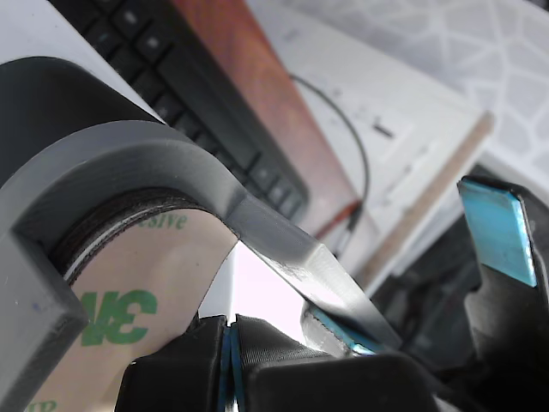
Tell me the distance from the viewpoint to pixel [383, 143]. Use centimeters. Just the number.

162.3

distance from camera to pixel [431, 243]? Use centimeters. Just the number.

210.0

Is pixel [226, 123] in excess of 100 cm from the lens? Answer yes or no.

no

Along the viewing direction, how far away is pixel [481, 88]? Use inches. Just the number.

77.2

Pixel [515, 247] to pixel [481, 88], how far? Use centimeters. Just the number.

197.7

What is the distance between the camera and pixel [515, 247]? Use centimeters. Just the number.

15.3

